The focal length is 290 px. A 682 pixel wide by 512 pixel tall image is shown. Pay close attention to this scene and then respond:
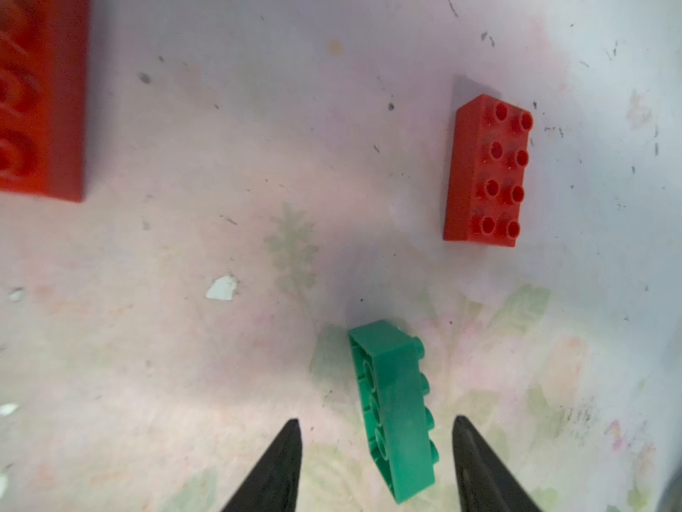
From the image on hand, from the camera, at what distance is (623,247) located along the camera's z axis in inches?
7.67

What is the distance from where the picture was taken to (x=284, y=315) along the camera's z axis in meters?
0.128

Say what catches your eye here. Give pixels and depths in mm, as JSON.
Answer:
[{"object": "tipped green brick", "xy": [392, 412], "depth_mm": 111}]

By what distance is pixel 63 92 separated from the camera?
0.095m

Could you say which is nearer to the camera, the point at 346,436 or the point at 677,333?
the point at 346,436

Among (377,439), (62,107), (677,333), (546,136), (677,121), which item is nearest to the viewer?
(62,107)

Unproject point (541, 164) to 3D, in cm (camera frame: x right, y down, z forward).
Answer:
(12.3, -5.2, 16.5)

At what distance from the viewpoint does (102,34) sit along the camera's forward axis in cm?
10.7

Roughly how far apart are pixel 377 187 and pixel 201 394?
0.366ft

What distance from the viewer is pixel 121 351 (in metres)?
0.113

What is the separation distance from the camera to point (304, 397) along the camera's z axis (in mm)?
133

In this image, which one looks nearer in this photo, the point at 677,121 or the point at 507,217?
the point at 507,217

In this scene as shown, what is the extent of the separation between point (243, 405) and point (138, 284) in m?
0.061

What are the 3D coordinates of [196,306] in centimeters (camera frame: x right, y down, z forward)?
(-5.6, 1.9, 11.9)

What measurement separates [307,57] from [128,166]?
78 millimetres

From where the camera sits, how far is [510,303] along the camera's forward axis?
166 mm

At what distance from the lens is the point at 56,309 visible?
0.107 metres

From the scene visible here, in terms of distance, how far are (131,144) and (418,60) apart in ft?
0.412
